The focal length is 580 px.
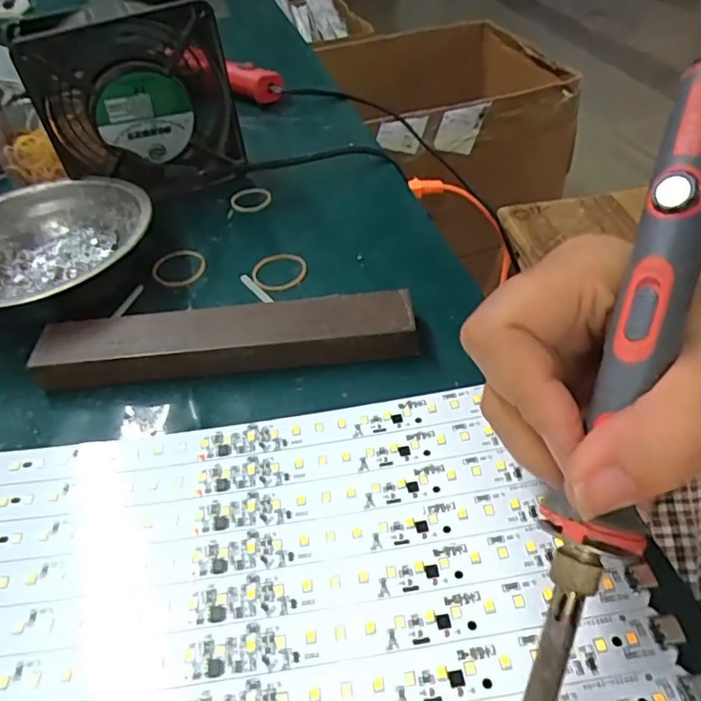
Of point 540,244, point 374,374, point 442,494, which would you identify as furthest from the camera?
point 540,244

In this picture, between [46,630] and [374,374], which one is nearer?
[46,630]

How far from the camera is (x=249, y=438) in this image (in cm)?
25.3

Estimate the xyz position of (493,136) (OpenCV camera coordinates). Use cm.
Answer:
(23.8, -35.7, 96.6)

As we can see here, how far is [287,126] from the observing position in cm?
50.0

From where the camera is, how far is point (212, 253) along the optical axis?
1.217 ft

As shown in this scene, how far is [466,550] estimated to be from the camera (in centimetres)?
20.7

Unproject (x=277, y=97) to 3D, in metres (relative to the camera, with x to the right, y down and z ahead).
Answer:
(-0.066, -0.228, 0.524)

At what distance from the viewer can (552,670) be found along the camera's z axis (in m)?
0.156

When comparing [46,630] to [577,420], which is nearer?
[577,420]

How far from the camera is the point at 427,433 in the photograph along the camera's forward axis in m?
0.245

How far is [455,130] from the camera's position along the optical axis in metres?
0.931

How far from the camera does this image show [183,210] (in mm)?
404

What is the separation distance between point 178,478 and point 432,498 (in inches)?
4.13

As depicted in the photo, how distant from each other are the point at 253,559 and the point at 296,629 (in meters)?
0.031

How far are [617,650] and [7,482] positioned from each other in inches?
9.33

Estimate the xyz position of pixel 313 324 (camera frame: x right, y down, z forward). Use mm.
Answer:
(-18, -13, 285)

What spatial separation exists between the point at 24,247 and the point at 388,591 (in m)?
0.322

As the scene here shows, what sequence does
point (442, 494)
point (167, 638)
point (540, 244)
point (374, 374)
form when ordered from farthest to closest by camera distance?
point (540, 244) > point (374, 374) > point (442, 494) > point (167, 638)

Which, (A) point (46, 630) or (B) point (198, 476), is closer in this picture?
(A) point (46, 630)

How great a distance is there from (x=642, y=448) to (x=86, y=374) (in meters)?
0.251

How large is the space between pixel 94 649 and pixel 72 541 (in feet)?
0.144

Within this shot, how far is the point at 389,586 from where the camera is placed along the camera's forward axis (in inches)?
7.95
